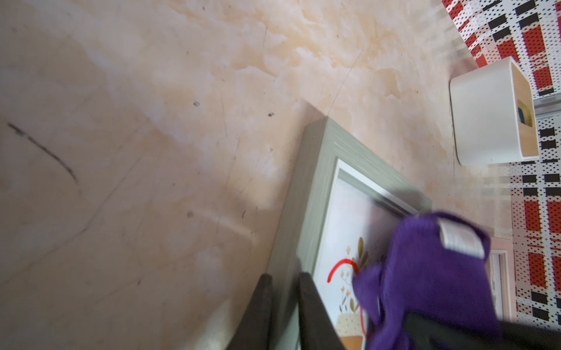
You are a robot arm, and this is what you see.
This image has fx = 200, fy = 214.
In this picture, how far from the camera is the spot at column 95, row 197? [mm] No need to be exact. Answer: About 71 mm from the camera.
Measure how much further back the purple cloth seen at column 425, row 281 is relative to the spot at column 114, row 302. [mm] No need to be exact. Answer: Roughly 50 mm farther from the camera.
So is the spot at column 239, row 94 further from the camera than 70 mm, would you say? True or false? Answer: True.
